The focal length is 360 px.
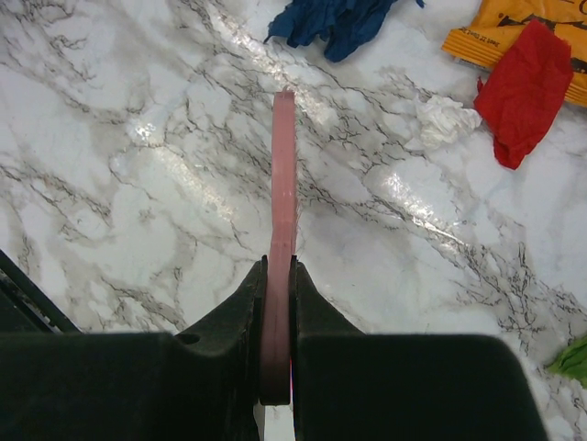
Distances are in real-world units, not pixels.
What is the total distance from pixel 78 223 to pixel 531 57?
1.311 feet

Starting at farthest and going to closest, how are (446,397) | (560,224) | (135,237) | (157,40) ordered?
(135,237), (157,40), (560,224), (446,397)

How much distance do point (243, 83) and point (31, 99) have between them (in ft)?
0.668

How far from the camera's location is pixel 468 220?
29.6cm

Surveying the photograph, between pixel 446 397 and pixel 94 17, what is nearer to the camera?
pixel 446 397

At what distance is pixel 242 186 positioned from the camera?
31.7cm

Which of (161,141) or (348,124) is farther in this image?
(161,141)

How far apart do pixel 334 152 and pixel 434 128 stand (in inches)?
3.14

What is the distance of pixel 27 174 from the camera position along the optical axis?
343 millimetres

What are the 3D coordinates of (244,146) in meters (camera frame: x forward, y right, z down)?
(0.311, -0.045, -0.065)

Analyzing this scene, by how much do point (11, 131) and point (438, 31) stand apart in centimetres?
39.2

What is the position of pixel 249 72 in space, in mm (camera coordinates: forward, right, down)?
(301, -39, -126)

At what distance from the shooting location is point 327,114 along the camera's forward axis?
29.8 cm

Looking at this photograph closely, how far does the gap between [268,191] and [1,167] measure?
0.871 feet

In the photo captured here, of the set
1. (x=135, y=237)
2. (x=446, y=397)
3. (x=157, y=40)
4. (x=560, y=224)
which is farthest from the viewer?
(x=135, y=237)

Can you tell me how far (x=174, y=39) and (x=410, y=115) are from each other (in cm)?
20.9

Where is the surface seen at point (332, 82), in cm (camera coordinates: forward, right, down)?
(29.4, 3.0, -11.4)

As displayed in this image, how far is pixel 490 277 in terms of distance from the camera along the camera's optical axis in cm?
30.1

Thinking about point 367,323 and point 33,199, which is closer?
point 367,323

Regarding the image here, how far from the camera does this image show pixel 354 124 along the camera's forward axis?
29.7 centimetres

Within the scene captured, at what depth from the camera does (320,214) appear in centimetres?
31.2

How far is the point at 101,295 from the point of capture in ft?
1.156

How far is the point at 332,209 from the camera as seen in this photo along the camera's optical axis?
31.0 centimetres
